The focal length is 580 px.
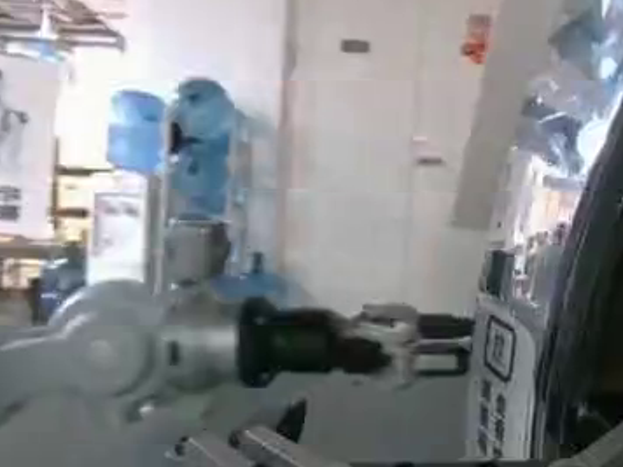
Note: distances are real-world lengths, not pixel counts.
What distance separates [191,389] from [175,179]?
3.25 meters

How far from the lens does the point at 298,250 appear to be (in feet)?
13.04

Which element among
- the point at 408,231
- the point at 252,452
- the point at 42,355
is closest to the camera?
the point at 252,452

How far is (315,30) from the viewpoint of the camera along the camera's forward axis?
13.485ft

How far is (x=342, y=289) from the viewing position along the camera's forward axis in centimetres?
389.6

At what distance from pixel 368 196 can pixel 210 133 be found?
107.2 centimetres

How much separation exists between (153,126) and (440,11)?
6.651 ft

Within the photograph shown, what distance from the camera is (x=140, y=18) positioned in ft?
14.26

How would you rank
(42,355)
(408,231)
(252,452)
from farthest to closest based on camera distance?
(408,231) > (42,355) > (252,452)

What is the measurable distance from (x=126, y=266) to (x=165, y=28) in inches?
69.88

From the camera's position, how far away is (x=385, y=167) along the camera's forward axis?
12.881 feet

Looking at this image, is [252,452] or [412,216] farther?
[412,216]

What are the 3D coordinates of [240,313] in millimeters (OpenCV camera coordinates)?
(-49, 58, 429)

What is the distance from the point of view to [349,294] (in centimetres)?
388.4

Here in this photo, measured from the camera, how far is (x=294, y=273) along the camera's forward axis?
12.999ft

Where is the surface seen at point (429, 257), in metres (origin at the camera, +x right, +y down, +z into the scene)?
(0.794, 0.163, 3.814)

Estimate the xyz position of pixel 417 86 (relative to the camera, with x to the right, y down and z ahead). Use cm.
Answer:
(72.7, -99.3, 394.0)

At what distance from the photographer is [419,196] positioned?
3.87 meters

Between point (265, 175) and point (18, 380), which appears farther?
point (265, 175)

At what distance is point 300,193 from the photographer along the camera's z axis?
401.2 cm

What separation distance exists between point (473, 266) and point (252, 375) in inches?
138.51

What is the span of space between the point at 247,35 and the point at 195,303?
4.03m
